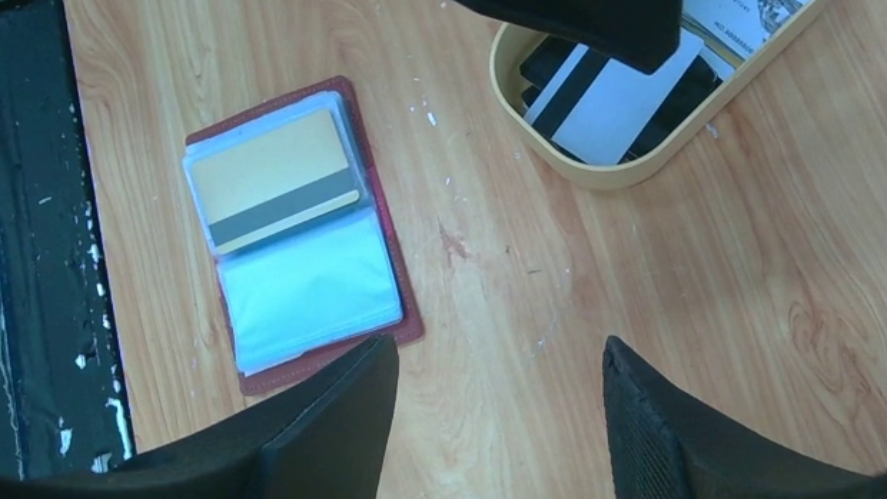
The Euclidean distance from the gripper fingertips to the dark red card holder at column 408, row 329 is 18.2 centimetres.
